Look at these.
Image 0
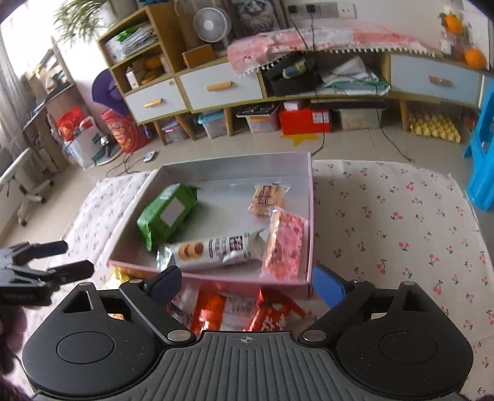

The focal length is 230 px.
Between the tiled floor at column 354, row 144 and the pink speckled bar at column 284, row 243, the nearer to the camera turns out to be the pink speckled bar.
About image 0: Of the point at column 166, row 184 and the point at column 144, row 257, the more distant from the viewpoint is the point at column 166, row 184.
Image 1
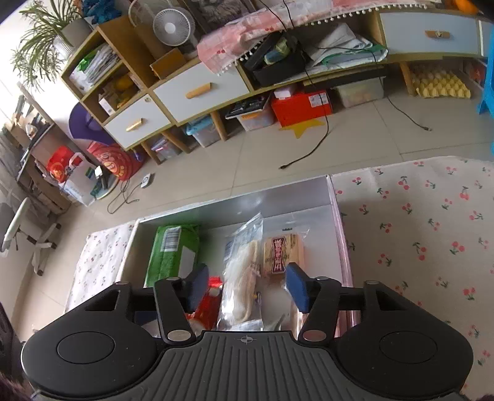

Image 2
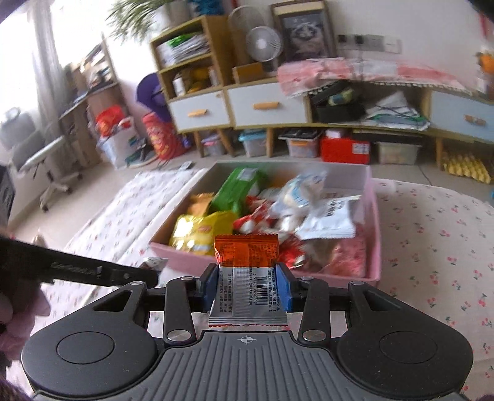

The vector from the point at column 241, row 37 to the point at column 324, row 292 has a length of 1214 millimeters.
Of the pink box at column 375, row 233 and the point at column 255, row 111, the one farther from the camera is the point at column 255, row 111.
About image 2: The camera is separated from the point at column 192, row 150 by 1516 millimeters.
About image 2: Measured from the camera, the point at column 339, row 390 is 36 millimeters away.
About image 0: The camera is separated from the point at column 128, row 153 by 1418 millimeters.
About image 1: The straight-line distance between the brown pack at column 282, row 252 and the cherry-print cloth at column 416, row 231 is 135 millimeters.
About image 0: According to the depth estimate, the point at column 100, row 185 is 517 millimeters from the camera.
